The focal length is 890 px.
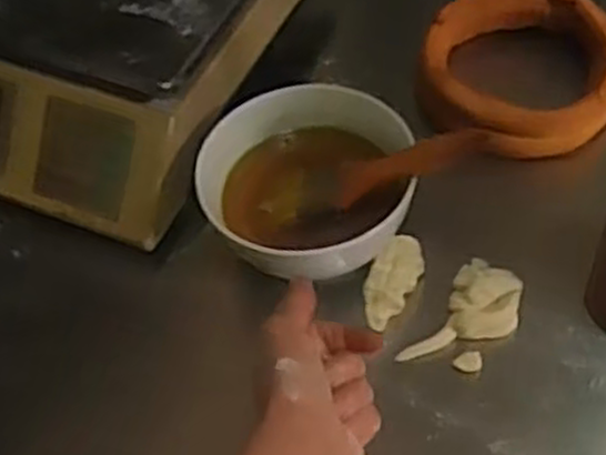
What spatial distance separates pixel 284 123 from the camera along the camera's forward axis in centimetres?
64.7

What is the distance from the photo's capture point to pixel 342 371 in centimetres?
49.5

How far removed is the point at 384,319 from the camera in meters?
0.605

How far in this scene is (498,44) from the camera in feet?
2.610

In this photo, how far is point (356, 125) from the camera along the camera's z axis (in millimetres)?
652

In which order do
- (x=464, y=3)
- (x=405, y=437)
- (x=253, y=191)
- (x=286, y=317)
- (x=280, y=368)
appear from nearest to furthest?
(x=280, y=368), (x=286, y=317), (x=405, y=437), (x=253, y=191), (x=464, y=3)

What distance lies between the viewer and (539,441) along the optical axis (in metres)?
0.551

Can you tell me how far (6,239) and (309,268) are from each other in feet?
0.830

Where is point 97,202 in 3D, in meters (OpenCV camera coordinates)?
(-0.154, -0.018, 0.674)

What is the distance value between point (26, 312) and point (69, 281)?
0.037 metres

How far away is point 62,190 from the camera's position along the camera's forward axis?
687mm

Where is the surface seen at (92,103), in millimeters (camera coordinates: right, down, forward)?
(-155, -91, 668)

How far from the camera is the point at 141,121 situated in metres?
0.647

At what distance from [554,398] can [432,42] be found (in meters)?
0.317

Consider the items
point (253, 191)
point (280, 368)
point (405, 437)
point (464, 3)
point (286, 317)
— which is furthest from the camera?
point (464, 3)

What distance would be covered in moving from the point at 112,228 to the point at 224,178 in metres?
0.101

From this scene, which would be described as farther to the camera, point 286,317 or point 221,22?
point 221,22

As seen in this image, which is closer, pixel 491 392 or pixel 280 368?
pixel 280 368

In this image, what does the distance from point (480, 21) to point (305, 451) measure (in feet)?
1.514

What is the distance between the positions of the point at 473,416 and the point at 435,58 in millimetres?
309

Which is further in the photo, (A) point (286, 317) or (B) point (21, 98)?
(B) point (21, 98)

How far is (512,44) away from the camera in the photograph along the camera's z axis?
0.795 metres

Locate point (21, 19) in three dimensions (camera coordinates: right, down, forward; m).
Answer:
(-0.217, -0.161, 0.706)
